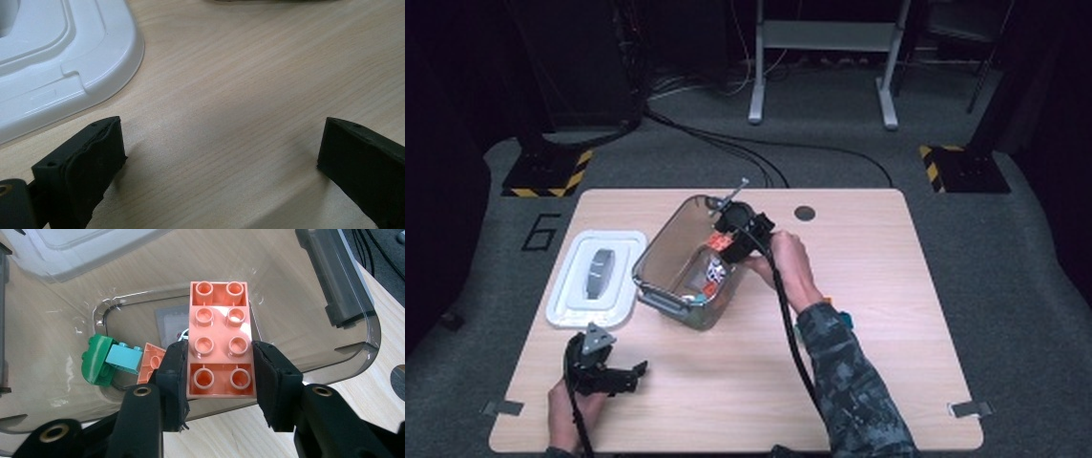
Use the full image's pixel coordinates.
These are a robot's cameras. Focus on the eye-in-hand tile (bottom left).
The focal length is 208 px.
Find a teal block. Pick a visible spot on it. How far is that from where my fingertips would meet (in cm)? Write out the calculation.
Where the fingertips would meet: pixel (218, 355), depth: about 11.2 cm
Teal block: pixel (122, 359), depth: about 19.8 cm
Ahead = object depth - fingertip depth = 19.8 - 11.2 = 8.6 cm
Right of the fingertips: about -8.5 cm
Down from the fingertips: about 0.9 cm
Straight-line distance = sqrt(ahead^2 + right^2 + down^2) = sqrt(8.6^2 + (-8.5)^2 + 0.9^2) = 12.1 cm
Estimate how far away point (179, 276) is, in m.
0.269
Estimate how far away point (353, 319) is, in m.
0.137
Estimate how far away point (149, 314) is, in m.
0.251
